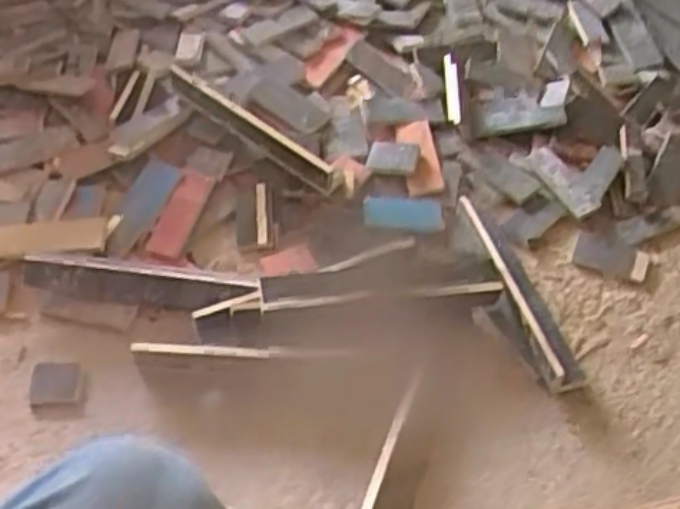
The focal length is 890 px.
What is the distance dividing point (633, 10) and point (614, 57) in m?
0.130

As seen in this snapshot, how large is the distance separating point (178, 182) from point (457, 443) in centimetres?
64.4

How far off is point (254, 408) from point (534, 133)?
28.01 inches

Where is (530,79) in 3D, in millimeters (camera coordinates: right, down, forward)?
(362, -333, 1689)

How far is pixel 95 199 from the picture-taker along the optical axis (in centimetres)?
157.3

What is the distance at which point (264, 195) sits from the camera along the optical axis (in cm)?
151.9

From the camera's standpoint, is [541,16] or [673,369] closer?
[673,369]

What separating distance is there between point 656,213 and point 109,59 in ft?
3.445

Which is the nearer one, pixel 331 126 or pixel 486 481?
pixel 486 481

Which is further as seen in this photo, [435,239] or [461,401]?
[435,239]

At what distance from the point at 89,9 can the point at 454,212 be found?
887 mm

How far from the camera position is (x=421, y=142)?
1579mm

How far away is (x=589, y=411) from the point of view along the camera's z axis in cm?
127.7

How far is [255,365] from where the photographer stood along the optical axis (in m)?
1.317

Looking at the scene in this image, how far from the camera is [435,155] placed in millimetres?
1569

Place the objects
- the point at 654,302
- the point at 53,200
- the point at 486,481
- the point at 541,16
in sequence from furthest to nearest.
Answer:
the point at 541,16, the point at 53,200, the point at 654,302, the point at 486,481

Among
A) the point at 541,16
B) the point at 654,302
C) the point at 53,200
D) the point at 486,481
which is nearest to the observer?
the point at 486,481

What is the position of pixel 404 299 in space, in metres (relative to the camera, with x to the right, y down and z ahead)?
(0.099, 0.069, 1.367)

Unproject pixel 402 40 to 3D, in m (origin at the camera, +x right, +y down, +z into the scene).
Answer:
(0.121, -0.411, 1.706)

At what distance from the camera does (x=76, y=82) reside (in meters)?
1.635

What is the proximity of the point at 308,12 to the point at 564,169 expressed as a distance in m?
0.604

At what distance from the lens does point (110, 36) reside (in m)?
1.778

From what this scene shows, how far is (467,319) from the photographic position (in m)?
1.351
